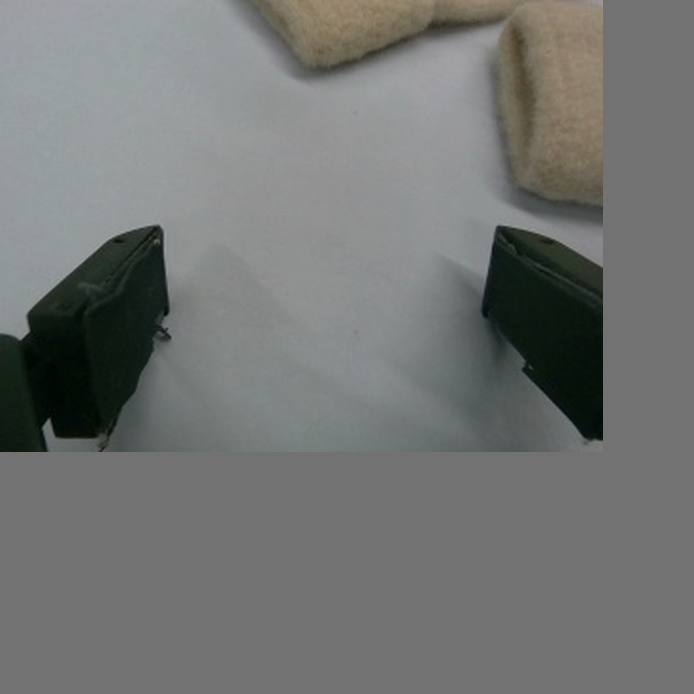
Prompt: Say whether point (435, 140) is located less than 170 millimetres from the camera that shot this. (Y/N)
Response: Y.

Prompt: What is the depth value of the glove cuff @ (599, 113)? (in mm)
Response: 110

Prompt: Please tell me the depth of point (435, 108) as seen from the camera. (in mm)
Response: 138

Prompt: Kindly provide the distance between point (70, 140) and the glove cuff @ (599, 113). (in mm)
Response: 154

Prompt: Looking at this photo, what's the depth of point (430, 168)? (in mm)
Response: 126

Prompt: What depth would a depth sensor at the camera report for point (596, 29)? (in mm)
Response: 125

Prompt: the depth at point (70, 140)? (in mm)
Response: 128

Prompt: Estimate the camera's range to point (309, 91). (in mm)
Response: 140

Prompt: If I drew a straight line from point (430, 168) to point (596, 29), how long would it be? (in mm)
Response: 65

